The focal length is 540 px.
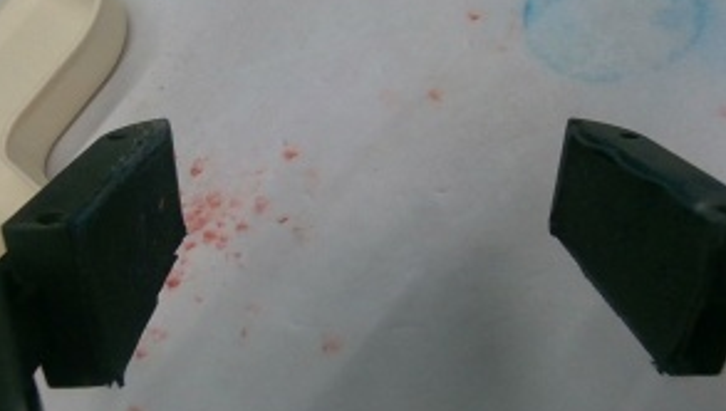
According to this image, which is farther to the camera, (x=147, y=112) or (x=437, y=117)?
(x=147, y=112)

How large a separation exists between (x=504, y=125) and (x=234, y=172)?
0.081 m

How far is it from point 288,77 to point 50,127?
89mm

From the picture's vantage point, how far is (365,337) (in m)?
0.133

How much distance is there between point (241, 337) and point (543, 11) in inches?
4.89

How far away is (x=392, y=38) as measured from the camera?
0.547 ft

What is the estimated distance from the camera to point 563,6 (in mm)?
153

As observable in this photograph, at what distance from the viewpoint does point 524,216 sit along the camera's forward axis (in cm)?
13.3

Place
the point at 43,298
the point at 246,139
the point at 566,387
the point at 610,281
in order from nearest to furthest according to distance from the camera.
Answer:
the point at 43,298
the point at 610,281
the point at 566,387
the point at 246,139

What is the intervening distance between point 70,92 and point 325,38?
94 millimetres

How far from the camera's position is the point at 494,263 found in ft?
0.429

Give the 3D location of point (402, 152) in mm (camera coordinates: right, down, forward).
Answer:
(11, -15, 150)

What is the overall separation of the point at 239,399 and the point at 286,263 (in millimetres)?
36

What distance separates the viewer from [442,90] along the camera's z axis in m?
0.154

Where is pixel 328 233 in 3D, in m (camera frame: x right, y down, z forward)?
(-0.010, 0.008, 0.147)

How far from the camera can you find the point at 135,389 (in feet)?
0.476

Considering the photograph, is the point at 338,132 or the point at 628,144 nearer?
the point at 628,144

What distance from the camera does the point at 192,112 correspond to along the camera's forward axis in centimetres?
17.9

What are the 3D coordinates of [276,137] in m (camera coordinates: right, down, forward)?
(-0.027, -0.021, 0.165)

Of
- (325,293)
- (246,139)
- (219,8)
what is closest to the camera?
(325,293)

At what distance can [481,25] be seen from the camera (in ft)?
0.521

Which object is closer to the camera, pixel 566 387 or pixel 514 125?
pixel 566 387

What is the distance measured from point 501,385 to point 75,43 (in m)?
0.173
